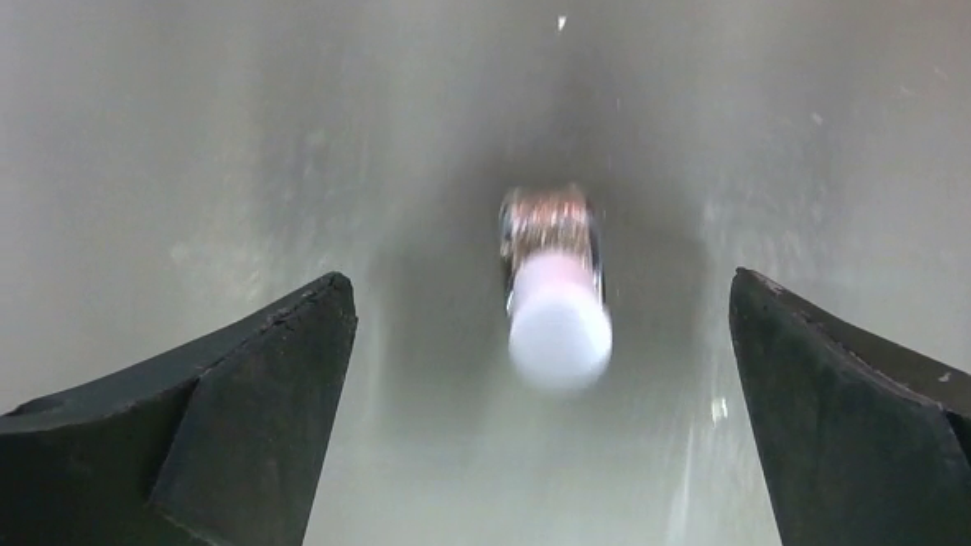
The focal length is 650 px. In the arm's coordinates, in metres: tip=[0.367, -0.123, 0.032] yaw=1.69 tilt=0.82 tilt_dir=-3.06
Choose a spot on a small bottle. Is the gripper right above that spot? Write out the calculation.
Small bottle: pixel (550, 328)
Where the gripper would land: (539, 287)
Error right in the image ≈ 0.002 m
Error up in the image ≈ -0.001 m
Image right, in the arm's axes = (cos(yaw), sin(yaw)) = (cos(1.69), sin(1.69)) = (-0.119, 0.993)
Image up, in the arm's axes = (-sin(yaw), cos(yaw)) = (-0.993, -0.119)
Move = error right × image right + error up × image up = 0.002 × (-0.119, 0.993) + (-0.001) × (-0.993, -0.119) = (0.001, 0.002) m
Goal = tip + move = (0.367, -0.123) + (0.001, 0.002) = (0.368, -0.121) m
Distance to move = √(0.001² + 0.002²) = 0.002 m
Lined up (within 0.02 m)? 0.002 < 0.02, so yes
